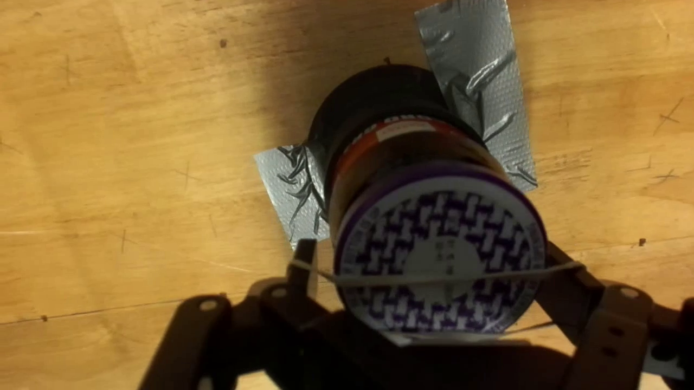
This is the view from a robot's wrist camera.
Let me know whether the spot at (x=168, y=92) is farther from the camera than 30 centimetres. no
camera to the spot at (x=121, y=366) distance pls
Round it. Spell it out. thirty-one centimetres
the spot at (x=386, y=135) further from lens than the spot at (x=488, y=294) yes
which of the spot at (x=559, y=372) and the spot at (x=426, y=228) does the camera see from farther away the spot at (x=426, y=228)
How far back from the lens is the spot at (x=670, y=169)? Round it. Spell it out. twenty-five centimetres
